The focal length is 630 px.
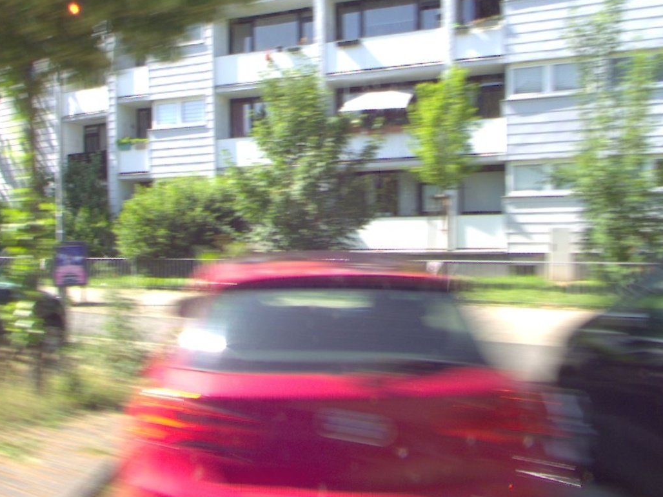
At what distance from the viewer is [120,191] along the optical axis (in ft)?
73.6

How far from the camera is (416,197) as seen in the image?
20504 mm

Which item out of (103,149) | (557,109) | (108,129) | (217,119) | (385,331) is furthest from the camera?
(108,129)

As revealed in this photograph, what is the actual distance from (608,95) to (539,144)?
4001 mm

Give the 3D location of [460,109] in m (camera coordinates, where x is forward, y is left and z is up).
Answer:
(13.93, -2.77, 2.91)

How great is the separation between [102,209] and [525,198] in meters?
14.2

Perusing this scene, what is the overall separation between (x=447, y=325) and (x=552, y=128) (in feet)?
54.3

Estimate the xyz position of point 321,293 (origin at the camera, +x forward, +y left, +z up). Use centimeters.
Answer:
(253, 4, -17)

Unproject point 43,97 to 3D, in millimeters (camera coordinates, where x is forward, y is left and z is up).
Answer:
(5425, 2539, 1284)

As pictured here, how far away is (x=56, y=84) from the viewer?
5.27 meters

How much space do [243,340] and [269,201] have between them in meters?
11.5

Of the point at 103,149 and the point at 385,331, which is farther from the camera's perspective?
the point at 103,149

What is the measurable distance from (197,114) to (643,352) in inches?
780

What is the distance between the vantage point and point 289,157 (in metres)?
15.1

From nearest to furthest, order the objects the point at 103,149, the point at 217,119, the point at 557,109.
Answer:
the point at 557,109, the point at 217,119, the point at 103,149

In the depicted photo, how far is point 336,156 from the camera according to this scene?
14.2 meters

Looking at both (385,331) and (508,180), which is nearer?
(385,331)

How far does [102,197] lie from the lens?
21.9m

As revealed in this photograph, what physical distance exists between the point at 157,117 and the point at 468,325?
69.0ft

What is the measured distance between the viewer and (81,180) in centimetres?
2294

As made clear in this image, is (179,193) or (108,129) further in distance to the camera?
(108,129)

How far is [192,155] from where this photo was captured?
2136 centimetres

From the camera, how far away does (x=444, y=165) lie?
1495cm
